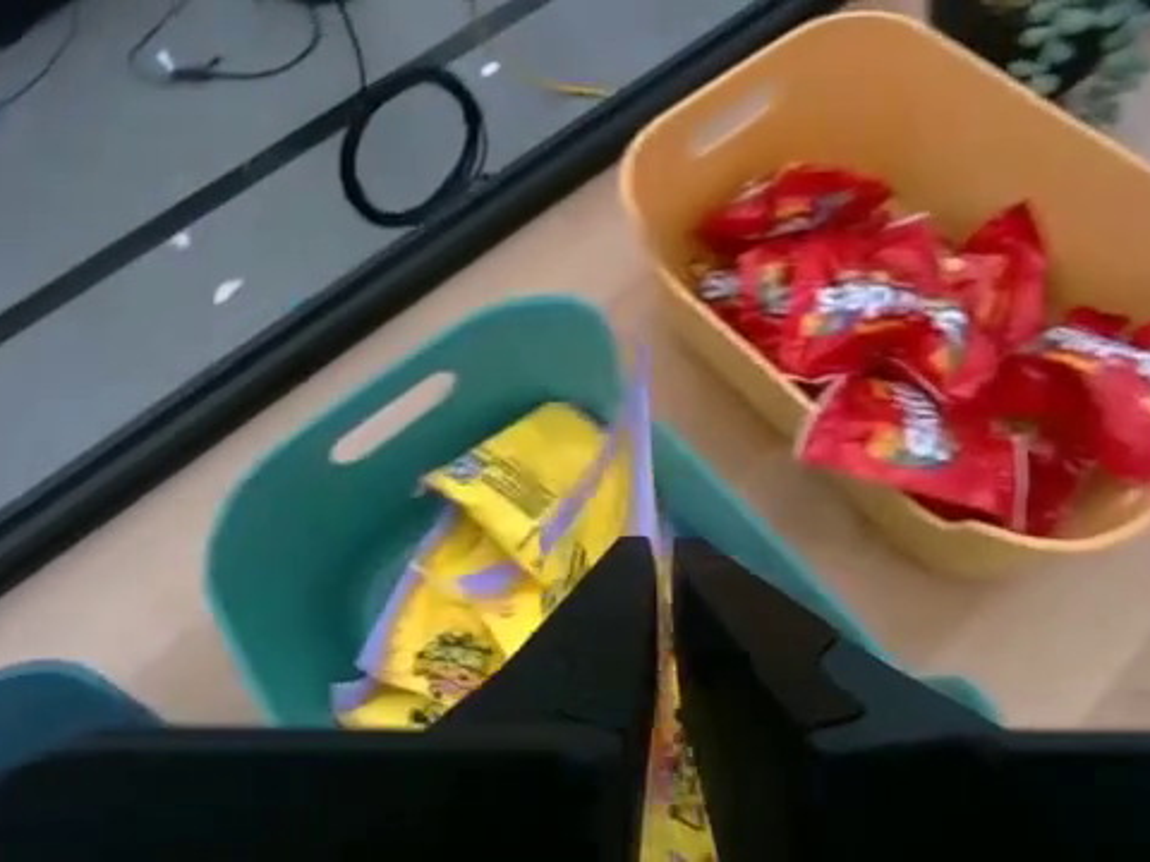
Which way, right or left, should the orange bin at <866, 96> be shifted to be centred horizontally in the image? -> Left.
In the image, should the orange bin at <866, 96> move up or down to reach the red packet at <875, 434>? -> Down.
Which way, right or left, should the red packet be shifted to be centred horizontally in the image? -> Left.
